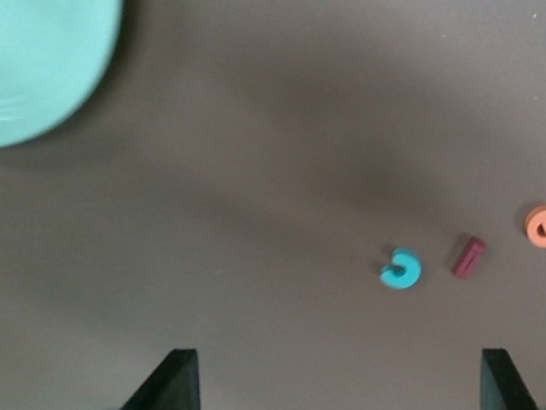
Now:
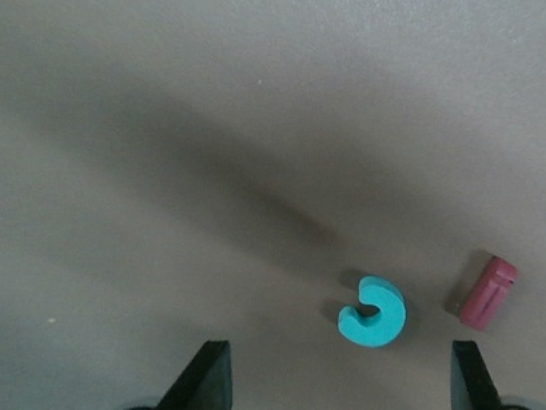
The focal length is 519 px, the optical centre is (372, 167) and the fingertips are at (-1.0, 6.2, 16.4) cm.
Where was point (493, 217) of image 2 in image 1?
[472, 214]
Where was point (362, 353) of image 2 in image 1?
[393, 291]
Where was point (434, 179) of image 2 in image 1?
[437, 193]
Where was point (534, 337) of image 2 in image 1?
[497, 284]
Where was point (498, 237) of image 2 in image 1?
[475, 226]
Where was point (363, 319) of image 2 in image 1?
[395, 273]
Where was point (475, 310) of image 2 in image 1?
[461, 268]
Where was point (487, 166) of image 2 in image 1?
[469, 185]
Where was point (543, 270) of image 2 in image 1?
[502, 245]
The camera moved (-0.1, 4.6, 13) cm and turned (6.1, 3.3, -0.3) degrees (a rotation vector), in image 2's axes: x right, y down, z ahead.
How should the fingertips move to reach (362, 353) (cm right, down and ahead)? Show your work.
Match in image 1: (393, 291)
Lens distortion: small
Corrected for the turn = (393, 291) rotated by (-6.1, -3.3, 0.3) degrees = (362, 351)
Shift in y = 351 − 353 = -2 px, too small to triangulate
Estimated depth ≈ 19.6 cm
Right of the camera = (x − centre x) × depth / focal length = (362 − 372) × 19.6 / 519 = -0.4 cm
Down from the camera = (y − centre y) × depth / focal length = (353 − 167) × 19.6 / 519 = 7.0 cm
From the fingertips = (right, down, depth) − fingertips = (-0.4, 7.0, 19.6) − (-1.0, 6.2, 16.4) = (0.6, 0.8, 3.2) cm
Between the fingers? no
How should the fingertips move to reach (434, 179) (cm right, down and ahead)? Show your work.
Match in image 1: (437, 193)
Lens distortion: small
Corrected for the turn = (437, 193) rotated by (-6.1, -3.3, 0.3) degrees = (407, 249)
Shift in y = 249 − 179 = 70 px
Pixels from centre = 249 − 167 = 82 px
Depth = (focal length × move down − pixels from centre × move ahead) / shift = (519 × 4.6 − 82 × 13) / 70 = (2387.4 − 1066) / 70 = 1321.4 / 70 = 18.9 cm
Right of the camera = (x − centre x) × depth / focal length = (434 − 372) × 18.9 / 519 = 2.3 cm
Down from the camera = (y − centre y) × depth / focal length = (179 − 167) × 18.9 / 519 = 0.4 cm
From the fingertips = (right, down, depth) − fingertips = (2.3, 0.4, 18.9) − (-1.0, 6.2, 16.4) = (3.3, -5.8, 2.5) cm
Between the fingers? no
